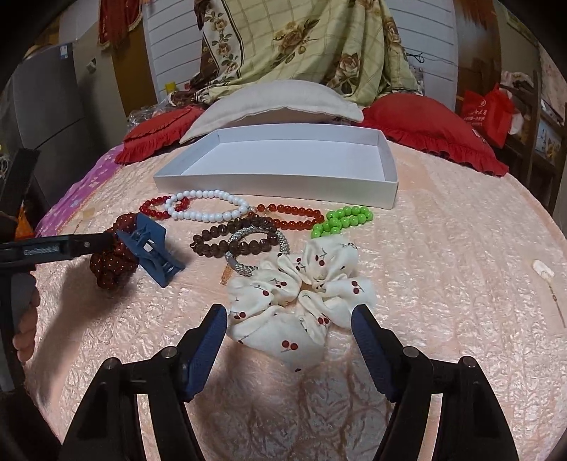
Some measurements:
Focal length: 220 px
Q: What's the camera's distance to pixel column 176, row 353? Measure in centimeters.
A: 7.2 centimeters
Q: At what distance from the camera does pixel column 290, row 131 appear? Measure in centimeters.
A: 37.6 centimeters
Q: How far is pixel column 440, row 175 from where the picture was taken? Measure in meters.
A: 0.273 meters
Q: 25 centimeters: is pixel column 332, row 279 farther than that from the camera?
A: nope
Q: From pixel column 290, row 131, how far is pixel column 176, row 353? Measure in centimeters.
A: 41.0 centimeters
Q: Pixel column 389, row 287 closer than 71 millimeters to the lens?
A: nope
